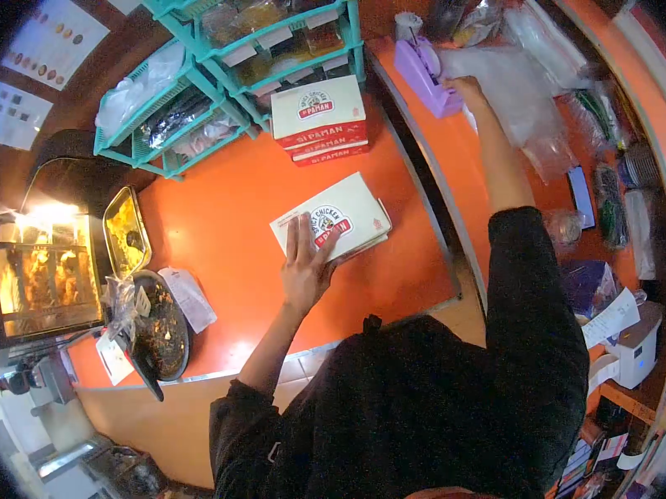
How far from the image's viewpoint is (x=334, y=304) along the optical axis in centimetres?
59.8

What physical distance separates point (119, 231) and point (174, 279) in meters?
0.37

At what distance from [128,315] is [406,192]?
892mm

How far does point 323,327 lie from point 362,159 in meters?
0.43

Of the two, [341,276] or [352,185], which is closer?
[352,185]

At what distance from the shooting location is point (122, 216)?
646 millimetres

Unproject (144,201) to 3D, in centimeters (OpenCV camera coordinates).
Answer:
(-63.5, -16.7, 67.9)

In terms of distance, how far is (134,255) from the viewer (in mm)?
702

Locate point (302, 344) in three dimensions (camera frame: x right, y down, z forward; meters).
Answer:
(-0.074, 0.229, 0.587)

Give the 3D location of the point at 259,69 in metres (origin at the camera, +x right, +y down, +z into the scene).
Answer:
(-0.177, -0.432, 0.484)

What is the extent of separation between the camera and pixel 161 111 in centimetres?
44.4

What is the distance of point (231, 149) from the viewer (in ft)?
2.15

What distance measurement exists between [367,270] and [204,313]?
0.45 m

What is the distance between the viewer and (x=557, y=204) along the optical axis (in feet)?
1.22

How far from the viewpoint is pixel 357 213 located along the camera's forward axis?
0.41 metres

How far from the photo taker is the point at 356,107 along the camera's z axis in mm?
414

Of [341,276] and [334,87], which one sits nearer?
[334,87]

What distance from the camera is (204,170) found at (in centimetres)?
66.7

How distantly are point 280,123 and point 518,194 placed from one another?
429 millimetres

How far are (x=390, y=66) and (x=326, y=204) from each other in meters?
0.40
